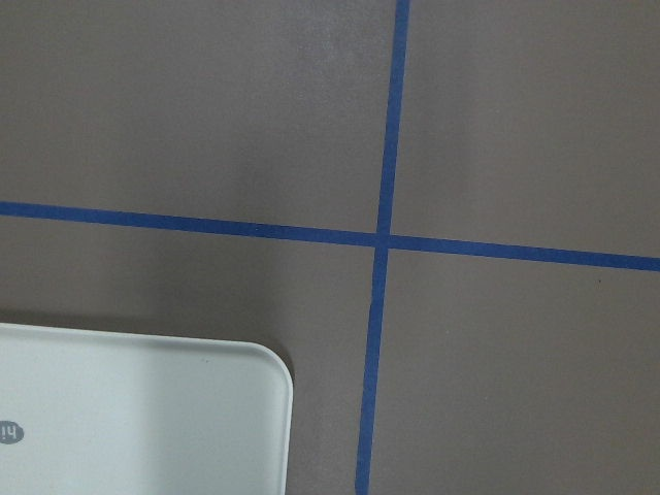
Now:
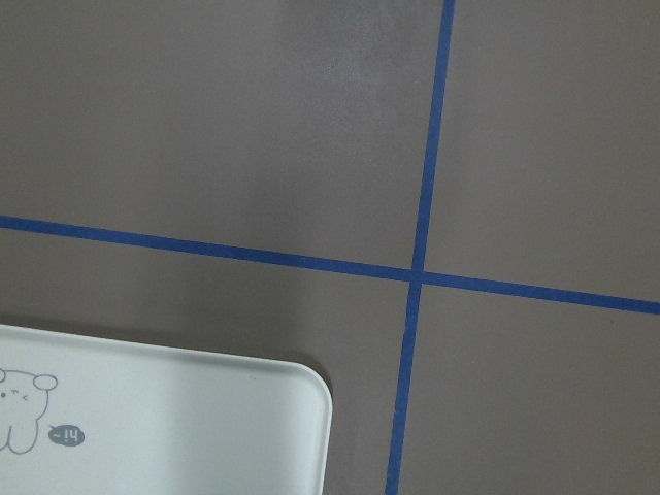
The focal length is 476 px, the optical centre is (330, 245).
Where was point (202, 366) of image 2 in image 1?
[148, 351]
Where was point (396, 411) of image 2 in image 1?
[365, 389]
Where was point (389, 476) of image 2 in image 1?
[359, 459]
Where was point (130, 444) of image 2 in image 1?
[74, 439]
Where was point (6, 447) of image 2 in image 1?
out of view
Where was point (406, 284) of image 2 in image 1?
[372, 249]
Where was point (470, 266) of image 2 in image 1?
[442, 227]
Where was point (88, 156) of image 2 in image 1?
[3, 121]
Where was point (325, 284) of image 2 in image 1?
[281, 253]
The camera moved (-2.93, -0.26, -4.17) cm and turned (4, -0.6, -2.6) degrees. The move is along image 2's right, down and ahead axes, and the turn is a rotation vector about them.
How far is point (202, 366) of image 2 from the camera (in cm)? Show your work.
Same point in image 1: (148, 351)
Lens distortion: small
Corrected for the turn = (148, 351) rotated by (-4, 0.6, 2.6) degrees = (145, 378)
Shift in x = 145 − 202 = -57 px
Pixels from centre = 145 − 330 = -185 px
Depth = (focal length × move right − pixels from centre × move ahead) / shift = (476 × (-2.93) − (-185) × (-4.17)) / (-57) = (-1394.68 − 771.45) / (-57) = -2166.13 / (-57) = 38.0 cm
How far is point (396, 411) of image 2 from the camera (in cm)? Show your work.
Same point in image 1: (365, 389)
Lens distortion: small
Corrected for the turn = (365, 389) rotated by (-4, 0.6, 2.6) degrees = (363, 428)
Shift in x = 363 − 396 = -33 px
Pixels from centre = 363 − 330 = 33 px
Depth = (focal length × move right − pixels from centre × move ahead) / shift = (476 × (-2.93) − 33 × (-4.17)) / (-33) = (-1394.68 − (-137.61)) / (-33) = -1257.07 / (-33) = 38.1 cm
